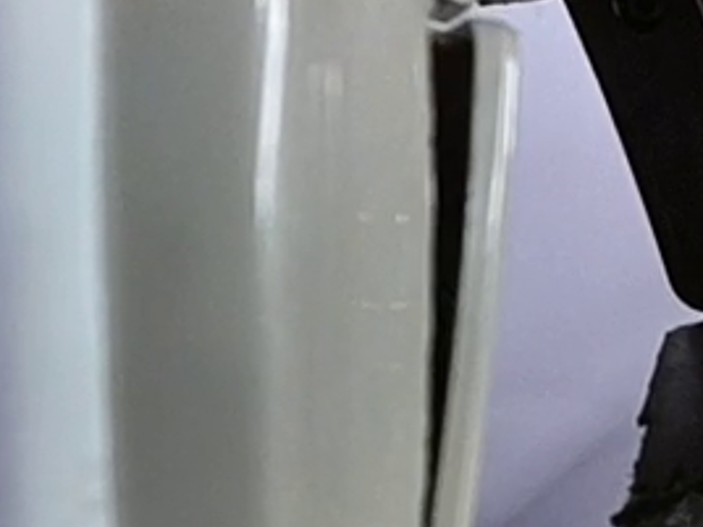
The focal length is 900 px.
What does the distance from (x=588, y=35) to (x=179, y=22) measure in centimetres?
10.1

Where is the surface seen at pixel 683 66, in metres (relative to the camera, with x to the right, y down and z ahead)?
(0.047, -0.028, 0.119)

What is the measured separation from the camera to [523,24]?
1.851 ft

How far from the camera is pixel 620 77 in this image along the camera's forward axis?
12.6 cm

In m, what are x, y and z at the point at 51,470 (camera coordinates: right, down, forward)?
(-0.013, 0.009, 0.036)

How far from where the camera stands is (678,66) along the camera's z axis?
0.392 feet

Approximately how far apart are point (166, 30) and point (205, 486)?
0.02 m

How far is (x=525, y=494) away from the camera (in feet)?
2.21

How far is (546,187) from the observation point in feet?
1.96

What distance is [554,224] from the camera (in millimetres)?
603

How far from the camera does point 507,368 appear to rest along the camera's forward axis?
2.111ft

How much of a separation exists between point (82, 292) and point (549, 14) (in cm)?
56.5

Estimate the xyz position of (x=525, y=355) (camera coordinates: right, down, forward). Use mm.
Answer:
(126, 64, 638)

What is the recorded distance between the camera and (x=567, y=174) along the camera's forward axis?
1.940 feet

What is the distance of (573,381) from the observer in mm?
637
